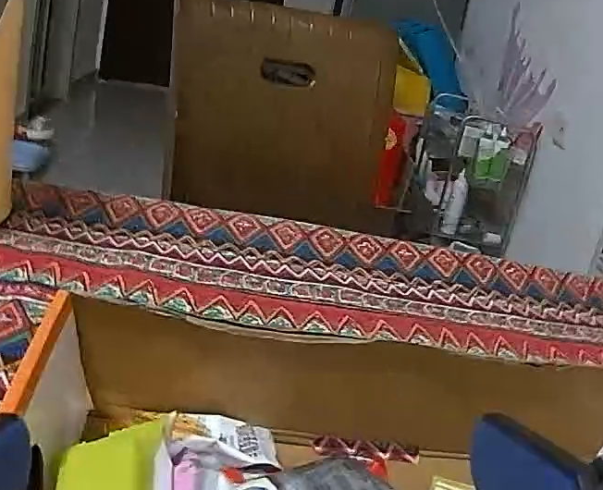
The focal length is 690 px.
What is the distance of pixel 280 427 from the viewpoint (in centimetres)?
35.5

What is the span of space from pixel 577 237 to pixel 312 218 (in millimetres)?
874

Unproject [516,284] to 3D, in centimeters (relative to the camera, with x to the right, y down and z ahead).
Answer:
(20.2, 3.6, 62.9)

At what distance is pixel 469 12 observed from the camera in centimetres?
292.5

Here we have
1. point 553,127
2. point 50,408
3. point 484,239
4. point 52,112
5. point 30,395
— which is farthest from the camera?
point 52,112

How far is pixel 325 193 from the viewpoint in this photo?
122.7 centimetres

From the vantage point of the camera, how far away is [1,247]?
1.622 feet

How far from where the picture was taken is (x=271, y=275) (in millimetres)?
550

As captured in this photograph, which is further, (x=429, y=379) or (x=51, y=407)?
(x=429, y=379)

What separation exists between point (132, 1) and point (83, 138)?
1.663m

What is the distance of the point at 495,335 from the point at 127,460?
14.47 inches

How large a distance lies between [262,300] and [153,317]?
188 mm

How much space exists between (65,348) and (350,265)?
1.082 ft

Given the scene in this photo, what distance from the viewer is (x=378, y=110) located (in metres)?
1.202

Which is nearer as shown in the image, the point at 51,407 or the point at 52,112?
the point at 51,407

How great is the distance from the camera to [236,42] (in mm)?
1108

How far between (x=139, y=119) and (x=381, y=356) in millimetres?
3747

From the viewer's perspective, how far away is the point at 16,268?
0.468 metres

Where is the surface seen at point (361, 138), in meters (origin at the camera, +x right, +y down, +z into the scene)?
(0.106, -0.188, 1.209)

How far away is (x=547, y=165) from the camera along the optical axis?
1982 mm

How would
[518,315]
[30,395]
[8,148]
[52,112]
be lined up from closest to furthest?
1. [30,395]
2. [8,148]
3. [518,315]
4. [52,112]

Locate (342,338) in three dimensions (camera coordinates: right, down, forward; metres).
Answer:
(0.020, 0.046, 0.336)

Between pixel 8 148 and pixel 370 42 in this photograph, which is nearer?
pixel 8 148
